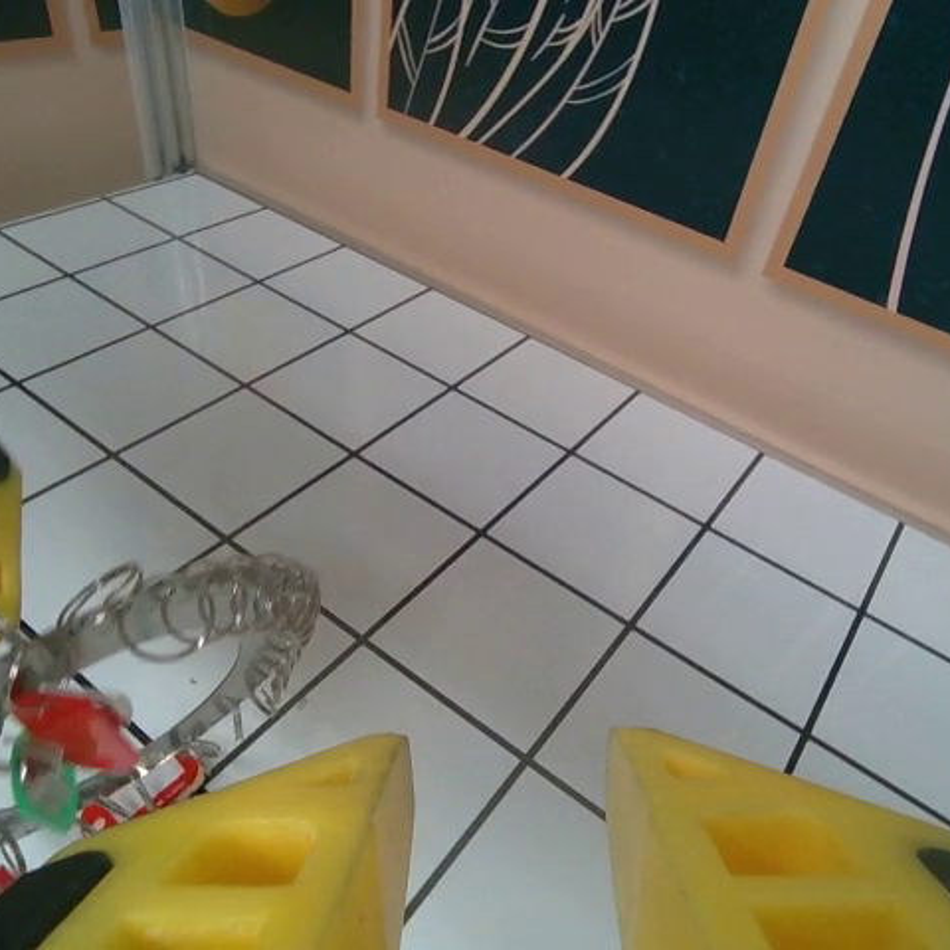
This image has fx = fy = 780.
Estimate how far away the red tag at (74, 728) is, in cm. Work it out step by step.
Real size ≈ 1.8 cm
Opposite edges: (69, 762), (80, 696)
Size in pixels = √((80 - 69)² + (762 - 696)²) = 67 px
Distance from the camera = focal length × real size / size in pixels = 780 × 1.8 / 67 = 21.0 cm
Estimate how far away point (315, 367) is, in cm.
55.1
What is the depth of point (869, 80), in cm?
43.6
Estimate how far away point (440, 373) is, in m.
0.567
